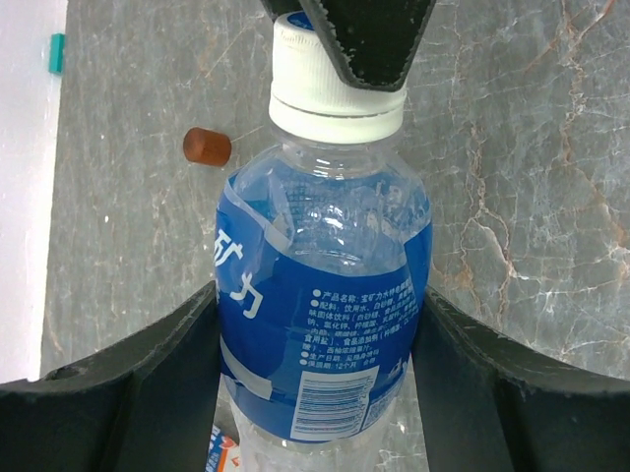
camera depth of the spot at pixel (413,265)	10.5cm
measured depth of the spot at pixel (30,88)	57.3cm
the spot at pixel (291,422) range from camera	12.1cm
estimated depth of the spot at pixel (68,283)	55.0cm
